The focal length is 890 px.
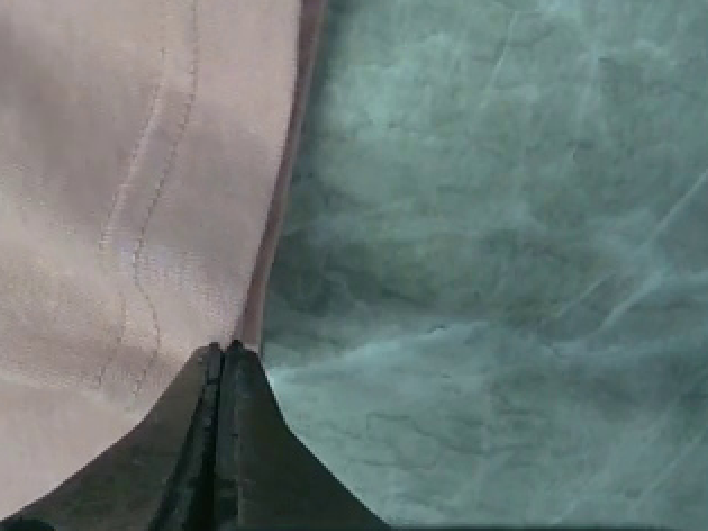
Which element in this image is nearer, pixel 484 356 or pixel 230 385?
pixel 230 385

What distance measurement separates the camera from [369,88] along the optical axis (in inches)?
6.49

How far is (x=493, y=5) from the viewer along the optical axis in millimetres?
157

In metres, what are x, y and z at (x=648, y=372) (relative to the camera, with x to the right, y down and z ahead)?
(0.056, 0.020, 0.176)

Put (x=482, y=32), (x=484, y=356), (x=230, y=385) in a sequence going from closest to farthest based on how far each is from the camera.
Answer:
(x=230, y=385) < (x=482, y=32) < (x=484, y=356)

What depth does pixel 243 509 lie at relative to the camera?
0.266ft

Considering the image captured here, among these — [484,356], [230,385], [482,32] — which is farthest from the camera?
[484,356]

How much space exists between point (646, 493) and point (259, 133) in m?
0.105

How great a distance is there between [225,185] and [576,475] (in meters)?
0.092

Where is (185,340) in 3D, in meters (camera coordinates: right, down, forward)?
(-0.035, 0.015, 0.180)

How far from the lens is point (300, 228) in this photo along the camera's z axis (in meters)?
0.175

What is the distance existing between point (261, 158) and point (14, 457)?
3.81 inches

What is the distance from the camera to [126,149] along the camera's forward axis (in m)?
0.171

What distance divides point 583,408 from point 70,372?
0.107 m

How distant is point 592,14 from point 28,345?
0.431 feet

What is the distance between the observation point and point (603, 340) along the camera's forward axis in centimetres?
17.5

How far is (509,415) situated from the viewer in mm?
183

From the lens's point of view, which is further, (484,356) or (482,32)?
(484,356)

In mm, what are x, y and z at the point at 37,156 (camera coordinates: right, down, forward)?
(-64, -22, 172)

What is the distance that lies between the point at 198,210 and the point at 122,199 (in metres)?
0.016

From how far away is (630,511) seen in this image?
0.187 metres

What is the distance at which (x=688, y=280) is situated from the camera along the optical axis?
0.169 meters
